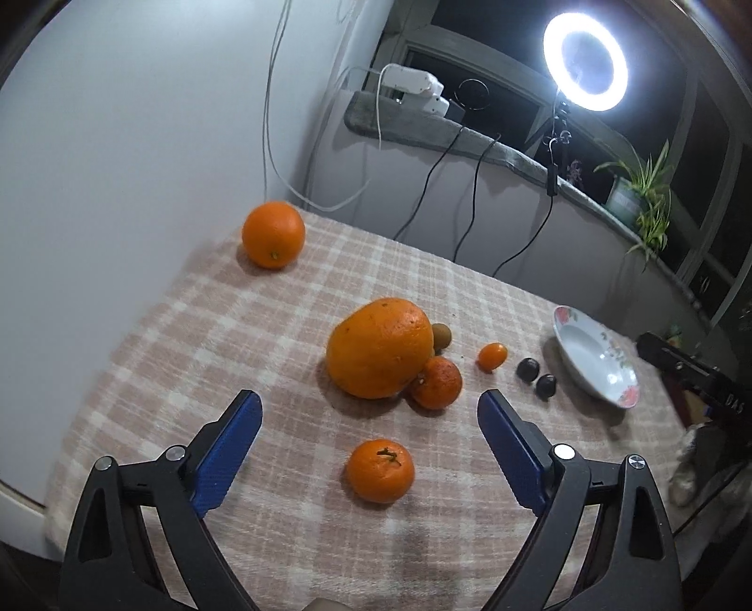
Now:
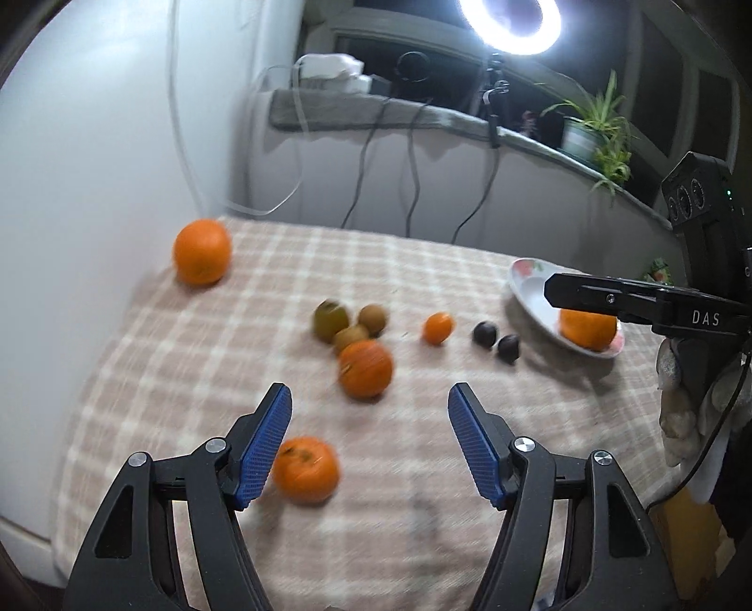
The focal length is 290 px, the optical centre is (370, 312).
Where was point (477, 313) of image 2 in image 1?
[521, 349]
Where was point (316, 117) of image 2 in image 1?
[391, 128]
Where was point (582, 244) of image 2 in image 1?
[608, 300]
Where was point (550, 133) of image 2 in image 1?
[598, 189]
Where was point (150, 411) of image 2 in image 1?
[203, 389]
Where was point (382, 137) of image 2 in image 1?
[450, 162]
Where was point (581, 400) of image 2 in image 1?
[597, 442]
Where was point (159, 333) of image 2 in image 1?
[218, 307]
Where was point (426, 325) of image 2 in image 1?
[481, 352]
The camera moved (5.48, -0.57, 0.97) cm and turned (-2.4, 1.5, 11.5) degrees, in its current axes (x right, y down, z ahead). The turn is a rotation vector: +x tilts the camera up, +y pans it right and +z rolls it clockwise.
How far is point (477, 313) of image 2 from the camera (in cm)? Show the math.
Match in image 1: (521, 349)
Lens distortion: too large to triangulate
Depth ≈ 29.7 cm
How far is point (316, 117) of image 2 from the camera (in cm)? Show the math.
Match in image 1: (391, 128)
Lens distortion: too large to triangulate
Depth ≈ 42.2 cm
